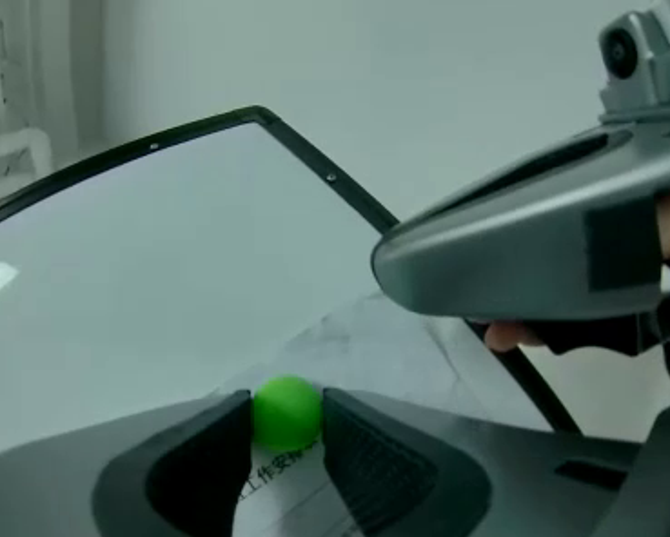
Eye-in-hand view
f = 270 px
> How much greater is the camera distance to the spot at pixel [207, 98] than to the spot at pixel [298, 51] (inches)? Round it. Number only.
7
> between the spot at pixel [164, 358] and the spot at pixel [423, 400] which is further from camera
spot at pixel [423, 400]
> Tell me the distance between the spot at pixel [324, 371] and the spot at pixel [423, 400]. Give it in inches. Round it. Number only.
2
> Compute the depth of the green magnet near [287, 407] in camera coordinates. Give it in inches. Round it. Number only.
4
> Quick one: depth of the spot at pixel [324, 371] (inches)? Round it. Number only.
5
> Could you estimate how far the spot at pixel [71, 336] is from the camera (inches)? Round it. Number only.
3
